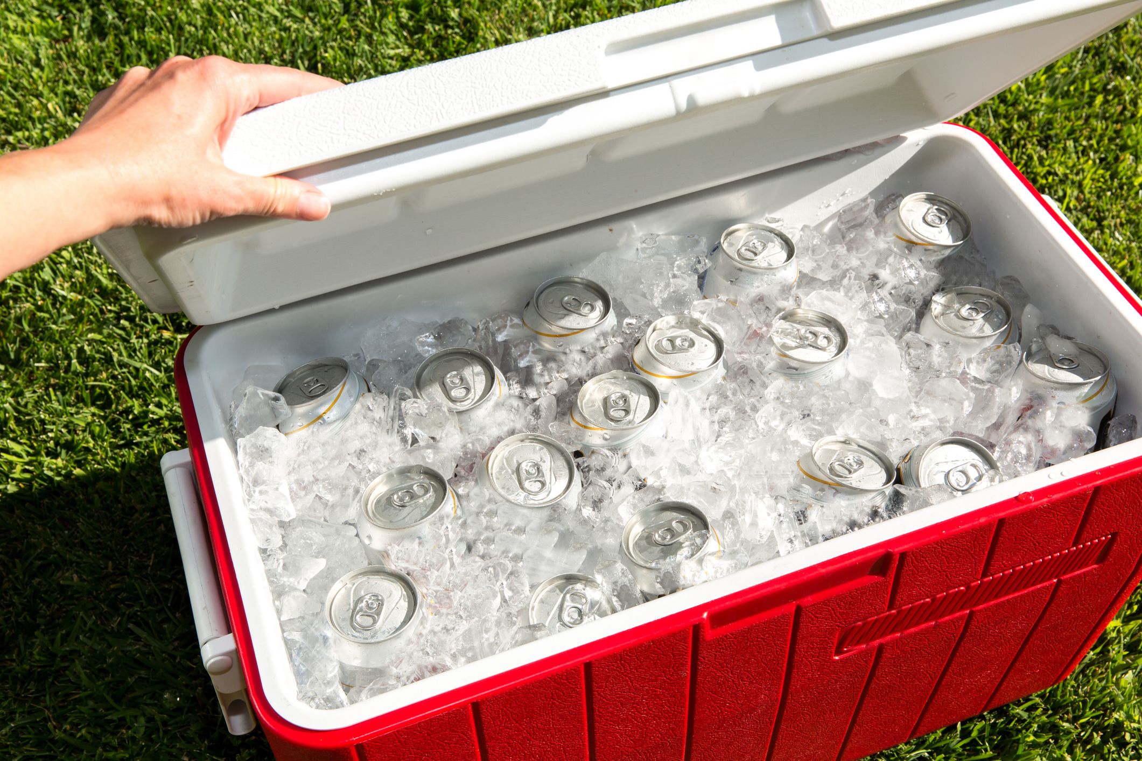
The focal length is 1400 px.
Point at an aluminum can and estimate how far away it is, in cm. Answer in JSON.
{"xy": [372, 621], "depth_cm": 79.0}
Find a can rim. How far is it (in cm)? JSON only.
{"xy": [376, 573], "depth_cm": 81.0}
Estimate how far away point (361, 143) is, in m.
0.750
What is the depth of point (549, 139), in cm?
76.9
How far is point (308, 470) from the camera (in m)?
0.880
